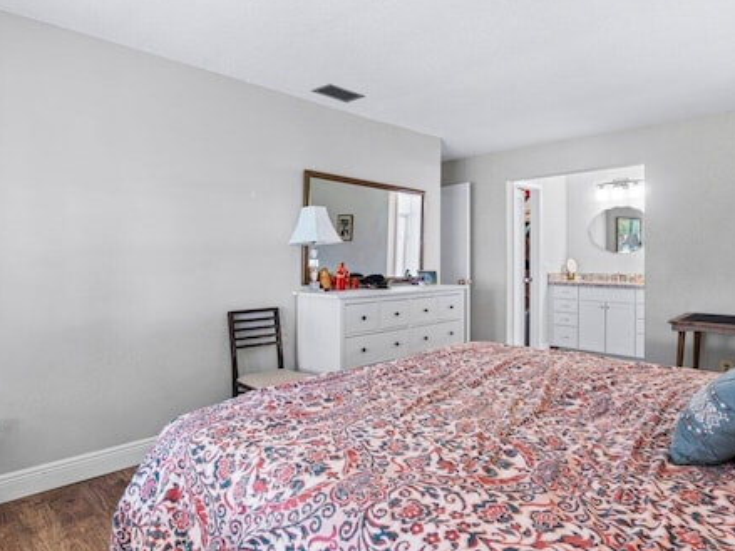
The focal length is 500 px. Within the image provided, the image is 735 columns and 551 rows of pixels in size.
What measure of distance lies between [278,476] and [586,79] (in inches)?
130

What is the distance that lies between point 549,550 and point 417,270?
3.91 metres

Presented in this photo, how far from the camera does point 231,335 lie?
3.26 meters

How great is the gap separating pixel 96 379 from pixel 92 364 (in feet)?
0.30

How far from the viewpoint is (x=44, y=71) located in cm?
253

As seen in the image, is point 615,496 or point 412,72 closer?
point 615,496

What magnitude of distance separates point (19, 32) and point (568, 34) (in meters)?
2.87

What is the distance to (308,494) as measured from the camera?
1.12 meters

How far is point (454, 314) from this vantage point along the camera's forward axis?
4.44 m

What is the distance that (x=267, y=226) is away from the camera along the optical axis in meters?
3.55

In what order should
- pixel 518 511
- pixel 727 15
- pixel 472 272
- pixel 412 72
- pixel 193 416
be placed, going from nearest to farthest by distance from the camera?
pixel 518 511 < pixel 193 416 < pixel 727 15 < pixel 412 72 < pixel 472 272

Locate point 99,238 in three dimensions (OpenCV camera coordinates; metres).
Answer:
(-1.51, -0.21, 2.74)

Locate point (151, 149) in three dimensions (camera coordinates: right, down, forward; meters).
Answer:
(-1.30, -0.76, 2.93)

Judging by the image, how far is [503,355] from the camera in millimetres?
2523

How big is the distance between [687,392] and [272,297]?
253cm

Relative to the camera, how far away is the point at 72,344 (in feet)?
8.74

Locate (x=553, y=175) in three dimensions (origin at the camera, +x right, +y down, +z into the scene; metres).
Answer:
(1.88, -1.03, 5.16)

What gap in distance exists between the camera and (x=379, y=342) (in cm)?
371

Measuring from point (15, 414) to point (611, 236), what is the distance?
628cm

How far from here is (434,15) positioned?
98.9 inches

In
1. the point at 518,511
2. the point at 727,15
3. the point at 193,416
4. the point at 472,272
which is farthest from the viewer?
the point at 472,272

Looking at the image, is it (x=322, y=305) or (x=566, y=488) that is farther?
(x=322, y=305)
